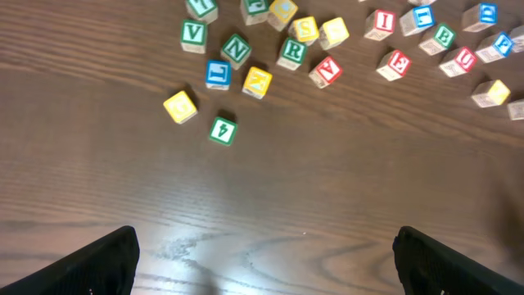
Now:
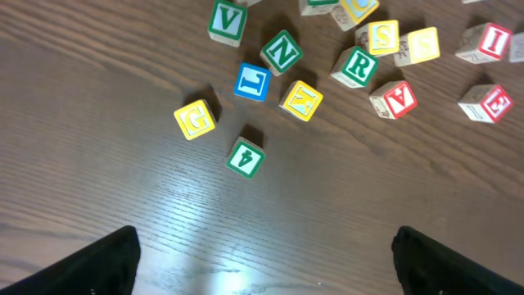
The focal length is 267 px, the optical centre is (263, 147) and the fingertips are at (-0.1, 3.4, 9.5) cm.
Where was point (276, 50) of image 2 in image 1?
[232, 48]
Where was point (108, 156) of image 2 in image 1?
[115, 148]
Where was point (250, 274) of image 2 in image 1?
[245, 234]
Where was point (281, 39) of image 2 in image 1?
[234, 40]
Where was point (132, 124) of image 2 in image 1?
[131, 121]
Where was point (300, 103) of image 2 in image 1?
[256, 82]
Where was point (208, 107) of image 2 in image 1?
[188, 96]
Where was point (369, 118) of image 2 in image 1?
[313, 90]
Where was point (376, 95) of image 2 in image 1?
[312, 71]
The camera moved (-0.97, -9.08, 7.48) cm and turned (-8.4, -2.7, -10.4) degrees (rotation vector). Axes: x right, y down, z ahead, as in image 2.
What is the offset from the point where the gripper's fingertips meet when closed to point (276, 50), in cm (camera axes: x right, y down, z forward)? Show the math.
Same point in image 1: (232, 48)
Lens distortion: small
Corrected for the turn = (232, 48) rotated by (8.4, 2.7, 10.4) degrees = (266, -2)
Parallax in y = -2 − 50 = -52 px
Pixels from centre = -2 − 147 = -149 px
Depth = (focal length × move down − pixels from centre × move ahead) ÷ parallax = (267 × (-9.08) − (-149) × 7.48) ÷ (-52) = (-2424.36 − (-1114.52)) ÷ (-52) = -1309.84 ÷ (-52) = 25.2 cm
Right of the camera = (x − centre x) × depth ÷ focal length = (276 − 263) × 25.2 ÷ 267 = 1.2 cm
Down from the camera = (y − centre y) × depth ÷ focal length = (50 − 147) × 25.2 ÷ 267 = -9.2 cm
From the fingertips = (right, down, depth) − fingertips = (1.2, -9.2, 25.2) − (-0.1, 3.4, 9.5) = (1.3, -12.6, 15.7) cm
Is that point where the fingertips would close? no
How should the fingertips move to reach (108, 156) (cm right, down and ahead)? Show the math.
Same point in image 1: (115, 148)
Lens distortion: small
Corrected for the turn = (115, 148) rotated by (8.4, 2.7, 10.4) degrees = (134, 84)
Parallax in y = 84 − 156 = -72 px
Pixels from centre = 84 − 147 = -63 px
Depth = (focal length × move down − pixels from centre × move ahead) ÷ parallax = (267 × (-9.08) − (-63) × 7.48) ÷ (-72) = (-2424.36 − (-471.24)) ÷ (-72) = -1953.12 ÷ (-72) = 27.1 cm
Right of the camera ≈ -15.9 cm
Down from the camera ≈ 0.9 cm
From the fingertips = (right, down, depth) − fingertips = (-15.9, 0.9, 27.1) − (-0.1, 3.4, 9.5) = (-15.8, -2.5, 17.6) cm
Is that point where the fingertips would close? no
